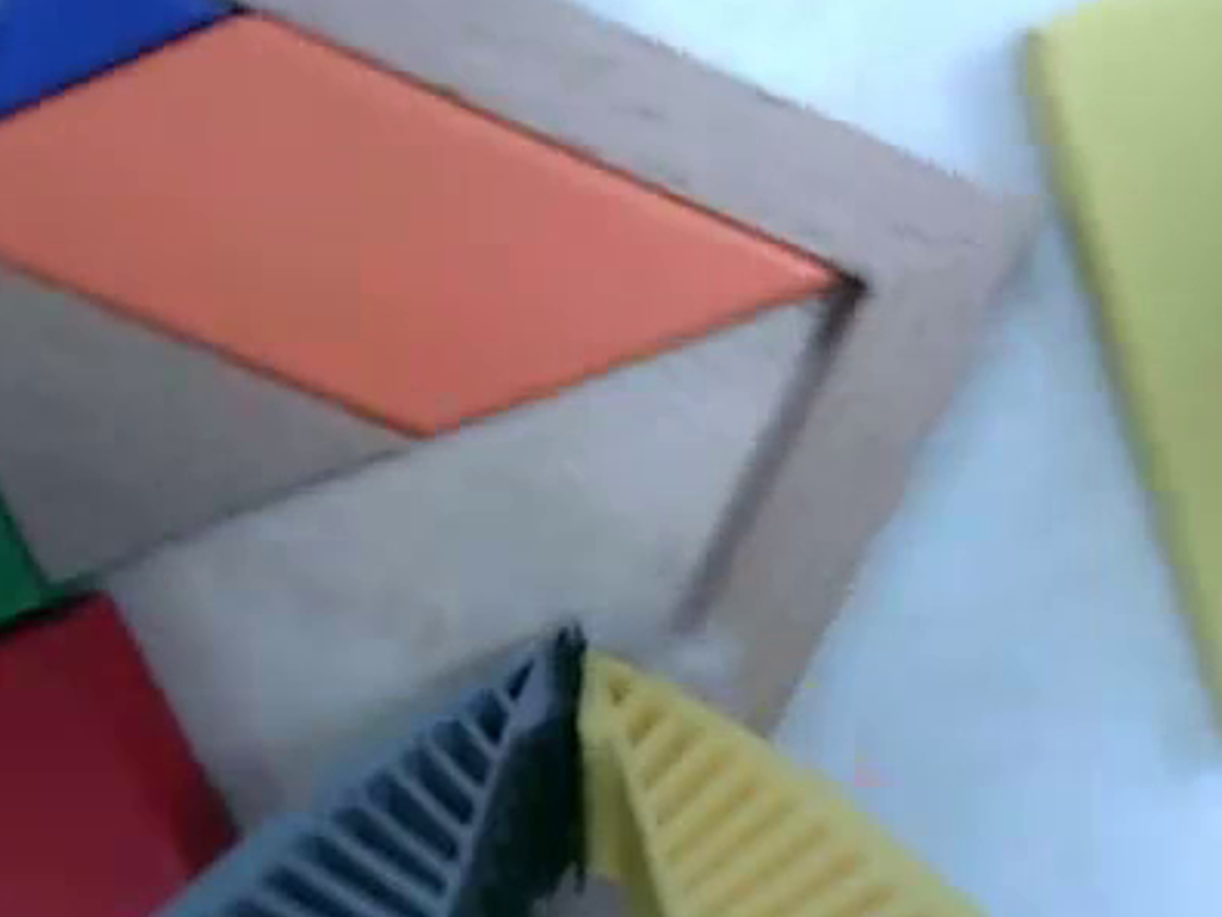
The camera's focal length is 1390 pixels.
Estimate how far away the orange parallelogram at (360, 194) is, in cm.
11.7
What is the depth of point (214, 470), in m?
0.12
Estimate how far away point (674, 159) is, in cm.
11.3
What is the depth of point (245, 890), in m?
0.09
